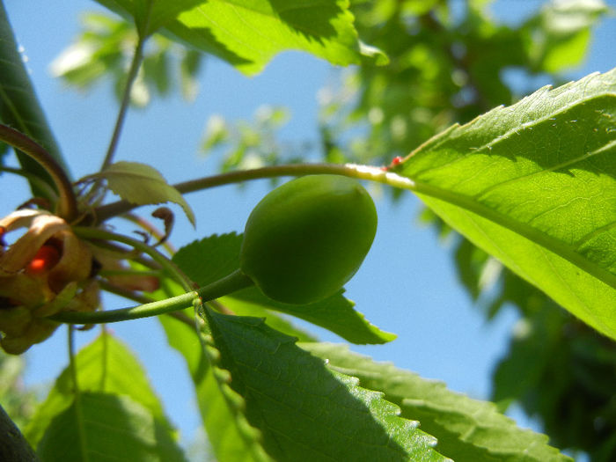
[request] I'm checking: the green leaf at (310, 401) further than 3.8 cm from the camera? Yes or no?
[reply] Yes.
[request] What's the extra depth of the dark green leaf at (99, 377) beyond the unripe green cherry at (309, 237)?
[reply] 4.4 cm.
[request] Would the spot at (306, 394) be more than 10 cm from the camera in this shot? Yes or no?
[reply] No.
